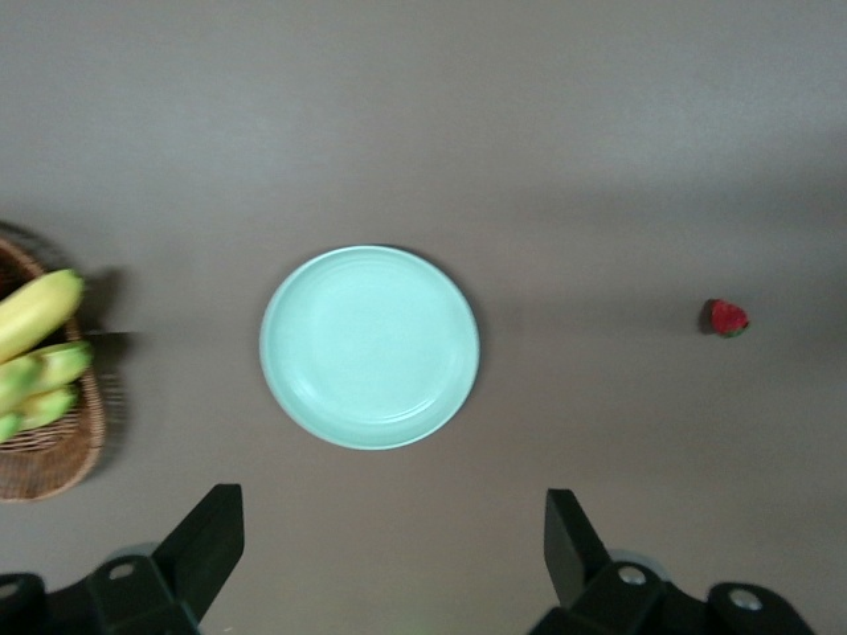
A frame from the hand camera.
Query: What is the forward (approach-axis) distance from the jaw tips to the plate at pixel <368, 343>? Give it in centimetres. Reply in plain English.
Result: Around 33.1 cm forward.
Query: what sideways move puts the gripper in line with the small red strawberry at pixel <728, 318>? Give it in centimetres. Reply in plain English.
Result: Probably 29.0 cm right.
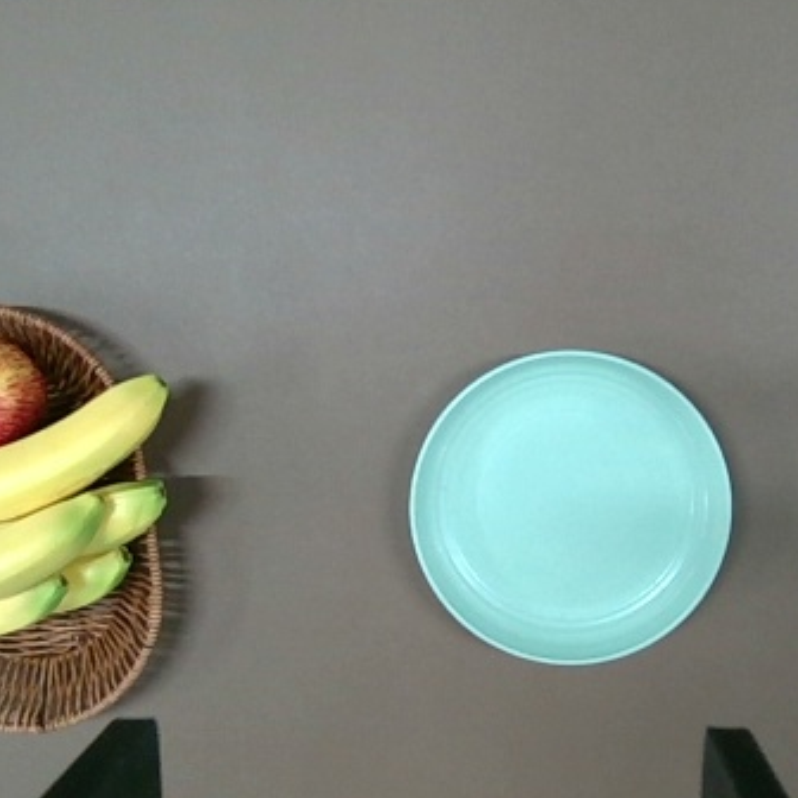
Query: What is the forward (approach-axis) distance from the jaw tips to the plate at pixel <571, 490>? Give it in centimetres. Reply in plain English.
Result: Around 42.5 cm forward.
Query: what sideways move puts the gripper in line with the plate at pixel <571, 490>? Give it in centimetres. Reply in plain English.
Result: Probably 6.0 cm right.
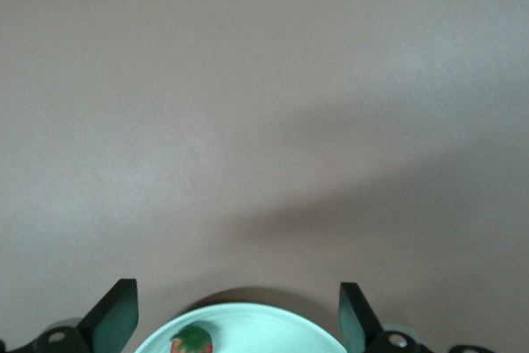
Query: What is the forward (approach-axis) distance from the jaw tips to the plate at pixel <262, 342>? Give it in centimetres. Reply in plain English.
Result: Around 9.6 cm forward.
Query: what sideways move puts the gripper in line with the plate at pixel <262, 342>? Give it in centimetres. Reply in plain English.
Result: Probably 1.2 cm right.
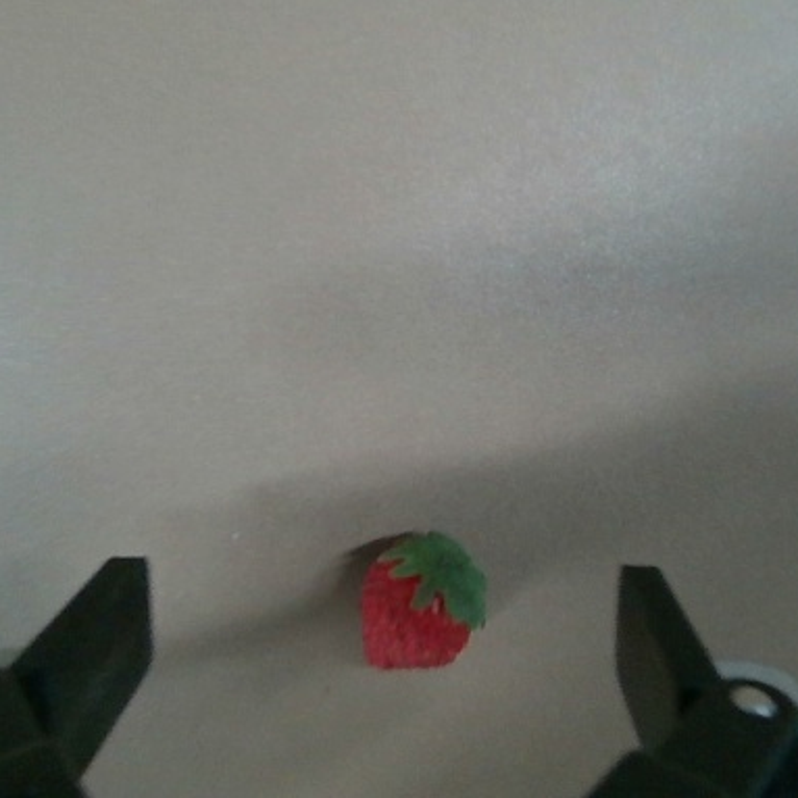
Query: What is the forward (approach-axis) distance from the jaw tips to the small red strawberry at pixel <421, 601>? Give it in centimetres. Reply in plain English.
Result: Around 2.9 cm forward.
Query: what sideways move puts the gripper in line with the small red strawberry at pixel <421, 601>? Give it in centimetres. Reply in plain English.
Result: Probably 0.7 cm right.
